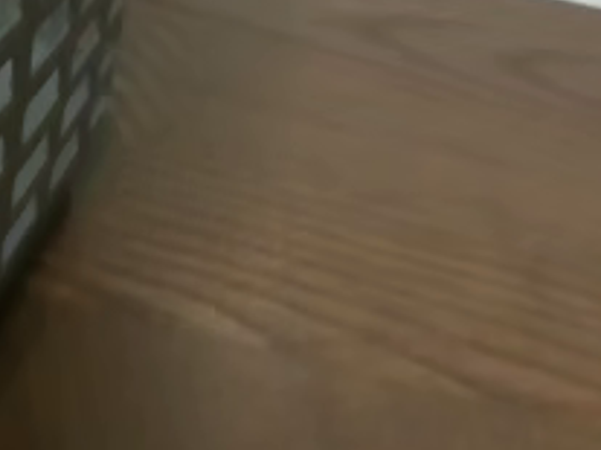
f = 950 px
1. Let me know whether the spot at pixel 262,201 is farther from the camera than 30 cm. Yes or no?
Yes
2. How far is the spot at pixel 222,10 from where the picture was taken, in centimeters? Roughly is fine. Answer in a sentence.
In this image, the depth of the spot at pixel 222,10 is roughly 52 cm.
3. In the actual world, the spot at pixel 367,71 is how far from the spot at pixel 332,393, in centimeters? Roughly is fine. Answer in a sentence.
distance from the spot at pixel 367,71 to the spot at pixel 332,393 is roughly 22 cm
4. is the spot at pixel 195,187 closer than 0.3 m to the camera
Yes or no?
No
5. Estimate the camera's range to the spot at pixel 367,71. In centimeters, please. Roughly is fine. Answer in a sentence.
Looking through the camera, the spot at pixel 367,71 is about 49 cm away.
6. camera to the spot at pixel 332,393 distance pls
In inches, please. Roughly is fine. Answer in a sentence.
The spot at pixel 332,393 lies at roughly 13 in from the camera.
